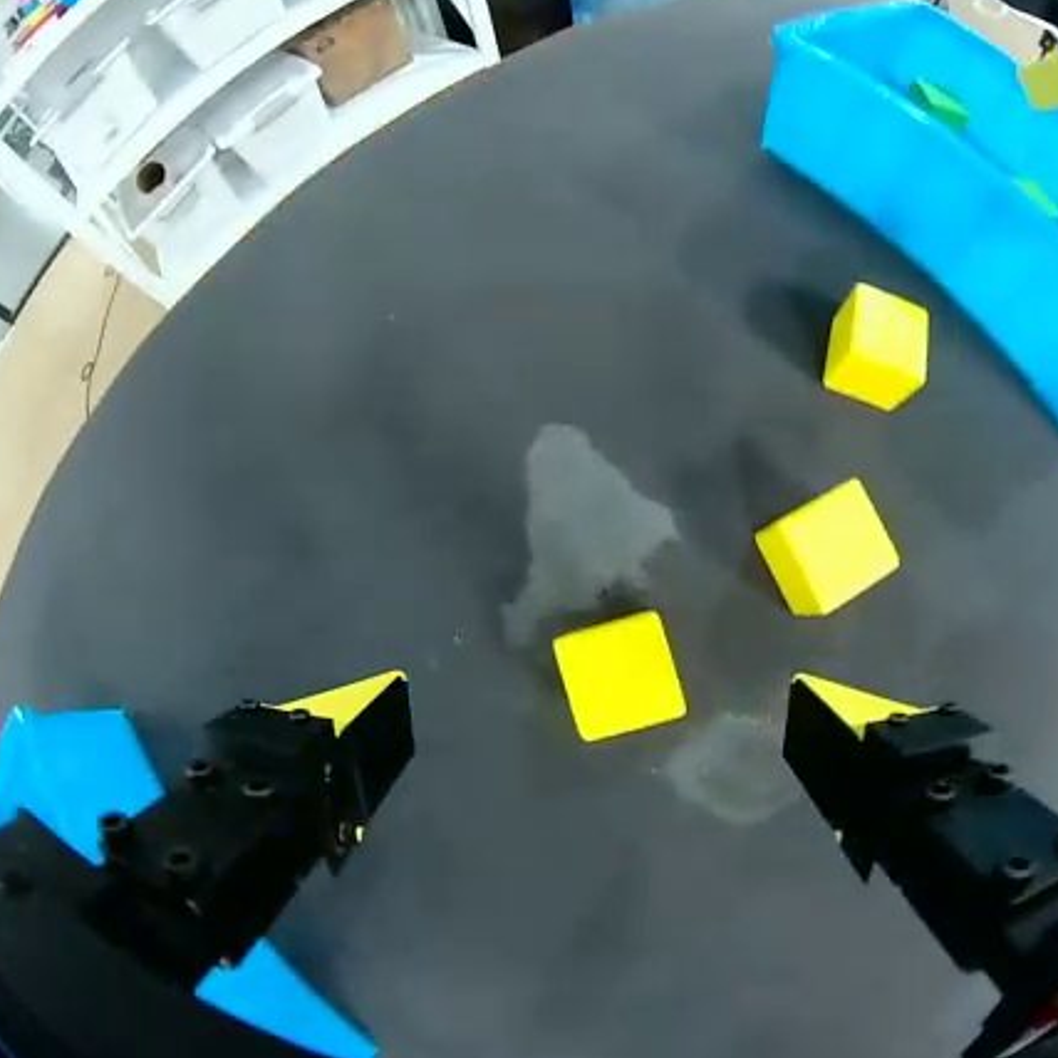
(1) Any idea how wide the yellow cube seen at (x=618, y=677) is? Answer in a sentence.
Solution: The yellow cube seen at (x=618, y=677) measures 3.0 centimetres across.
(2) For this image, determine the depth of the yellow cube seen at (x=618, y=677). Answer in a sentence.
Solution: In this image, the depth of the yellow cube seen at (x=618, y=677) is roughly 13.5 centimetres.
